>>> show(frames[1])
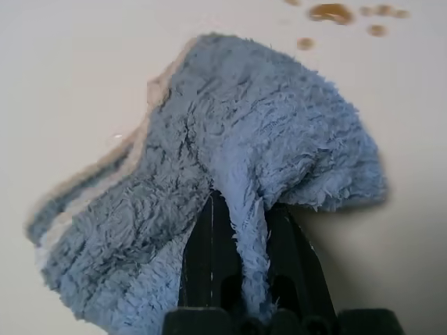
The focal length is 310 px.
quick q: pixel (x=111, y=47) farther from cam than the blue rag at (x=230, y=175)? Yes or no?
yes
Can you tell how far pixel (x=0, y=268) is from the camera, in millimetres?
I'd estimate 170 mm.
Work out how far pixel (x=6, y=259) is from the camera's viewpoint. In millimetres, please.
Roughly 171 mm from the viewpoint.
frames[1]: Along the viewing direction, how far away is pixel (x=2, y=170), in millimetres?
196 mm from the camera.
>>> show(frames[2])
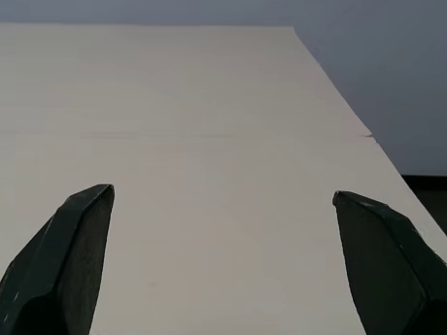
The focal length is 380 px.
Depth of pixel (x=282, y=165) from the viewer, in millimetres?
Estimated at 409 mm.
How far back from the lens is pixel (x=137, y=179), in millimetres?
I'd say 381 mm.
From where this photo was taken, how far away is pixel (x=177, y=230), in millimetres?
Depth: 319 mm.
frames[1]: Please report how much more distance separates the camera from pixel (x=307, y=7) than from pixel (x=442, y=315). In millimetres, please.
That's about 62 mm.
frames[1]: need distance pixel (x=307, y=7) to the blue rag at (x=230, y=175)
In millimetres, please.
My estimate is 122 mm.
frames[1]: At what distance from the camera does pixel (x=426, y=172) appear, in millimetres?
I'd estimate 129 mm.
